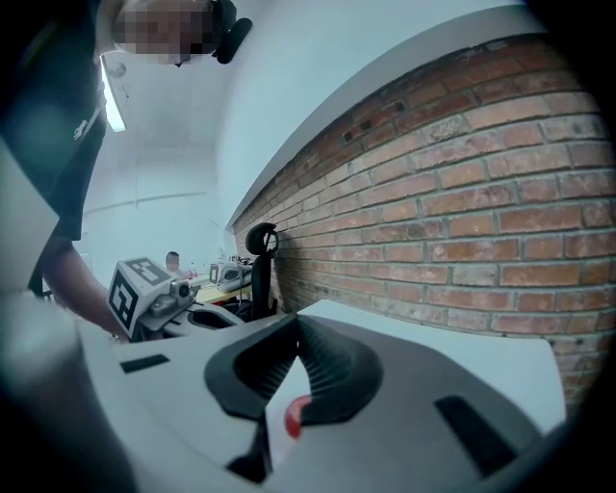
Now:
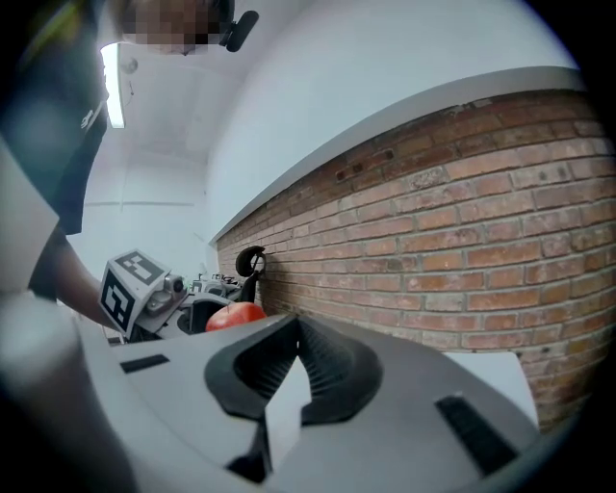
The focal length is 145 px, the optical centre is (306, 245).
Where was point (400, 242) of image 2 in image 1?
[422, 203]
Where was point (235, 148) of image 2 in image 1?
[237, 129]
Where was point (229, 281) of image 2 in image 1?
[246, 262]
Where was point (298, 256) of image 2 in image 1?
[310, 230]
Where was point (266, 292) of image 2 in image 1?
[281, 270]
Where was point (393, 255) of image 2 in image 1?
[414, 220]
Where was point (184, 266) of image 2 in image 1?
[202, 253]
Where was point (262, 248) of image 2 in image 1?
[272, 226]
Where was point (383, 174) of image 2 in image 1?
[395, 128]
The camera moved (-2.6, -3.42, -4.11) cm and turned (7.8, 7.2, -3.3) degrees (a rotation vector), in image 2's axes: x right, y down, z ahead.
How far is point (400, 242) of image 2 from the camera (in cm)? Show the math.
In image 1: (422, 203)
Lens distortion: too large to triangulate
Depth by eye ≈ 38.6 cm
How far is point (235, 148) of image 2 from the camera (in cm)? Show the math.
In image 1: (237, 129)
Lens distortion: too large to triangulate
Depth by eye ≈ 98.3 cm
